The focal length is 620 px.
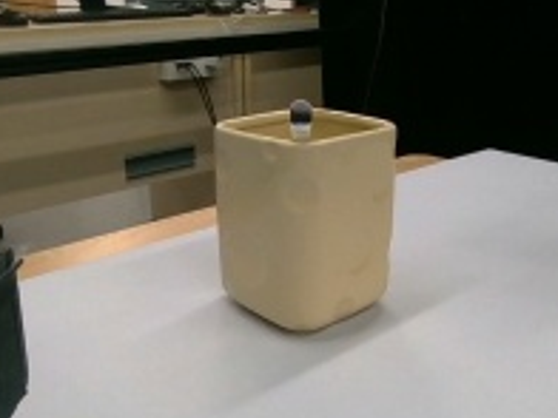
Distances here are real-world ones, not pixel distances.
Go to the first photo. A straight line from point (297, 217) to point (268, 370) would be 7.8 centimetres long.
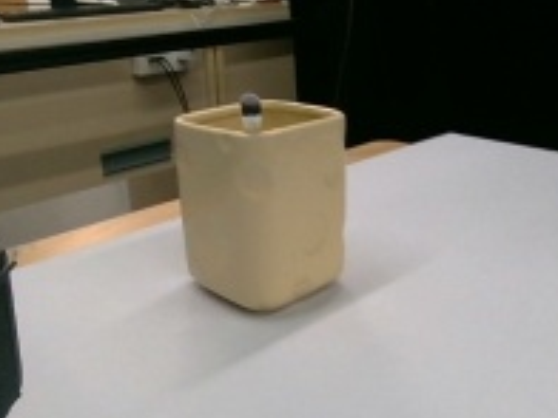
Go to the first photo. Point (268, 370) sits 30.8 centimetres from the camera.
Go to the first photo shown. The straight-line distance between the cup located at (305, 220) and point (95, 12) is 163.9 centimetres.
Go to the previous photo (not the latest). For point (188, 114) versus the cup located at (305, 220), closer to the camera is the cup located at (305, 220).
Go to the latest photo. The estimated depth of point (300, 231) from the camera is 35.1 centimetres.
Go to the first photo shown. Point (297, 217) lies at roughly 31.1 centimetres from the camera.
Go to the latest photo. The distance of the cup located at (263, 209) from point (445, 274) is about 14.4 centimetres.
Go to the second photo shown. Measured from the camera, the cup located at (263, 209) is 33.3 centimetres away.
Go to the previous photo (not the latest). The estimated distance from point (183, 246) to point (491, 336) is 23.1 centimetres.
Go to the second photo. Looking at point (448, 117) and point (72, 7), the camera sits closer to point (448, 117).
